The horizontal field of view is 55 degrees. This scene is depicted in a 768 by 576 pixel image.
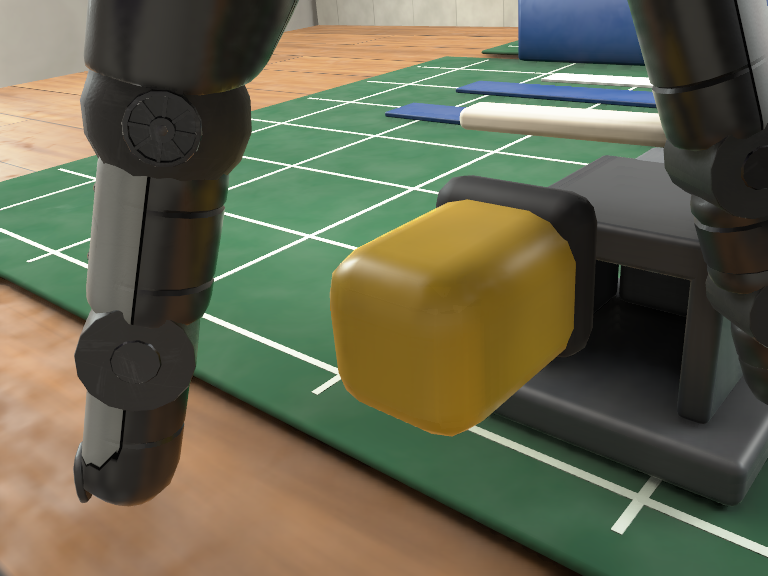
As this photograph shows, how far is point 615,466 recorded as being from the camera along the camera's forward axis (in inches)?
11.12

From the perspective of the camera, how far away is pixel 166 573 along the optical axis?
267 mm

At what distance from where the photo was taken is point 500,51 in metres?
1.234

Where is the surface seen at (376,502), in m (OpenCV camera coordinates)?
(-0.003, 0.085, 0.291)

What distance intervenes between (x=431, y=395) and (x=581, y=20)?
3.259 ft

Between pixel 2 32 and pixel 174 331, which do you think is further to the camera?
pixel 2 32

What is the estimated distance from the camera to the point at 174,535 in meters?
0.284

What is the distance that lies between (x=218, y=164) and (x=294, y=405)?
18.6 cm

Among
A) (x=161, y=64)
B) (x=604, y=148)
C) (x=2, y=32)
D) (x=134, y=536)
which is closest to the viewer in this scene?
(x=161, y=64)

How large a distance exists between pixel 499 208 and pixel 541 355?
0.041m

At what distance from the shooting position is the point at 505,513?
26.5 cm

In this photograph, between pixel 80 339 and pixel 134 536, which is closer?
pixel 80 339

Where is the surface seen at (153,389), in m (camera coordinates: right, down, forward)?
(-0.059, 0.026, 0.188)

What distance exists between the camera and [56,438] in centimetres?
34.9

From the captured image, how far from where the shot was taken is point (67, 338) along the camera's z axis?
0.441 meters

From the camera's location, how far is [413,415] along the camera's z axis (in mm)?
177

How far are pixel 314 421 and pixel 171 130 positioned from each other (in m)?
0.192

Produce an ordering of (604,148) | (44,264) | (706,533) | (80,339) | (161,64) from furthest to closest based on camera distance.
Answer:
(604,148) > (44,264) > (706,533) > (80,339) > (161,64)

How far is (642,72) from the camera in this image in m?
0.969

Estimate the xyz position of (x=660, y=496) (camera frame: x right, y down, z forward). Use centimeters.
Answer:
(10.0, 7.6, 26.6)

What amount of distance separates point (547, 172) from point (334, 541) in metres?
0.425

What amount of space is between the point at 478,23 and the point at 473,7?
0.071 meters

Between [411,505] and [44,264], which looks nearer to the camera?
[411,505]
